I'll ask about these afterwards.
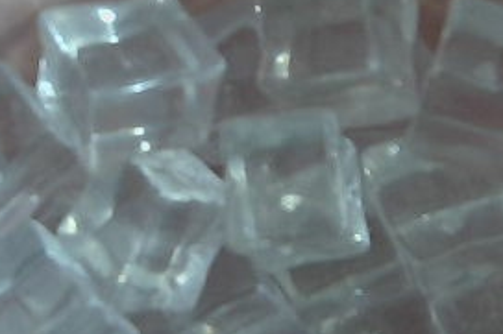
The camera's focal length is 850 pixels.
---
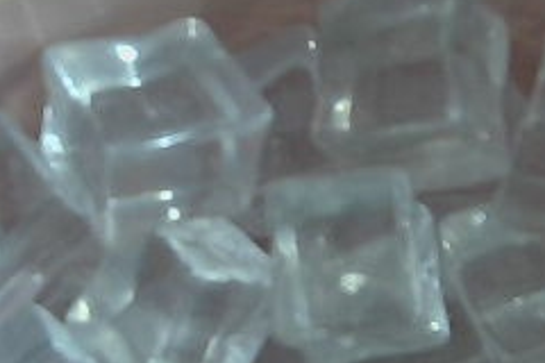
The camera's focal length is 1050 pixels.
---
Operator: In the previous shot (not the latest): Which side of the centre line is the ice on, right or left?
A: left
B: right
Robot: A
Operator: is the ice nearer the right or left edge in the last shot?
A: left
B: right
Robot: A
